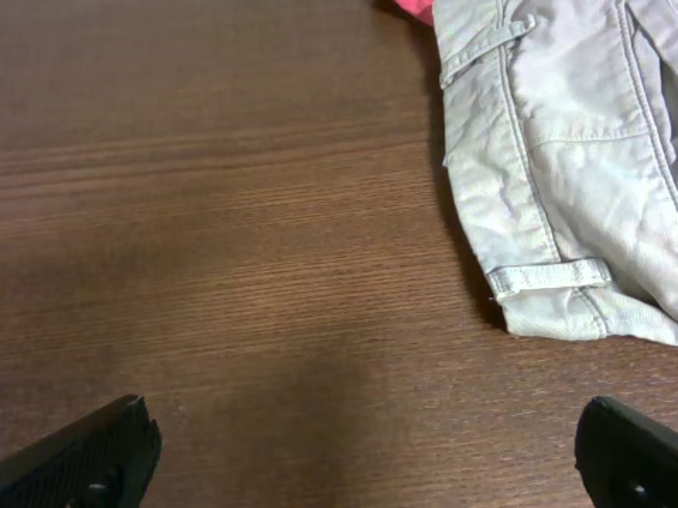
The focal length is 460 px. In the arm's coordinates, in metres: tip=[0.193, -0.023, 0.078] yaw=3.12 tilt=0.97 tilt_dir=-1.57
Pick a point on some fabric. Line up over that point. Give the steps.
Fabric: pixel (633, 105)
Going straight down, the gripper lands at: (371, 468)
Error right in the picture ≈ 0.116 m
Error up in the picture ≈ 0.141 m
Picture right, in the arm's axes = (cos(yaw), sin(yaw)) = (cos(3.12), sin(3.12)) = (-1.000, 0.022)
Picture up, in the arm's axes = (-sin(yaw), cos(yaw)) = (-0.022, -1.000)
Move = error right × picture right + error up × picture up = 0.116 × (-1.000, 0.022) + 0.141 × (-0.022, -1.000) = (-0.119, -0.138) m
Goal = tip + move = (0.193, -0.023) + (-0.119, -0.138) = (0.074, -0.161) m
Distance to move = √((-0.119)² + (-0.138)²) = 0.182 m
Lined up already (within 0.02 m)? 0.182 ≥ 0.02, so no
